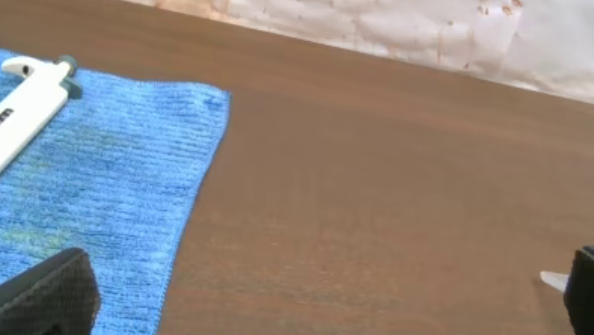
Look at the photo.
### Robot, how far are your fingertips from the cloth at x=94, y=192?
Estimated at 26.6 cm.

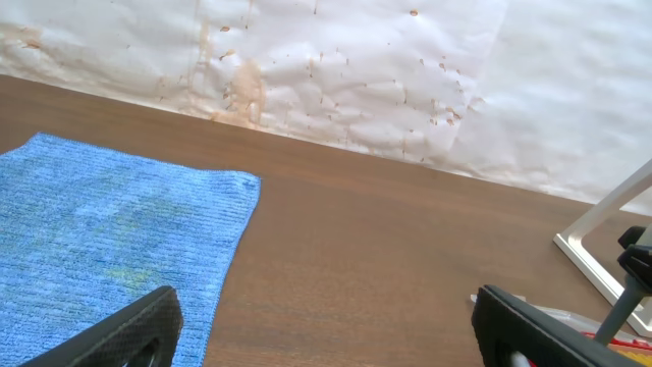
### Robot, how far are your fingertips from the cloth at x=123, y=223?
Estimated at 30.2 cm.

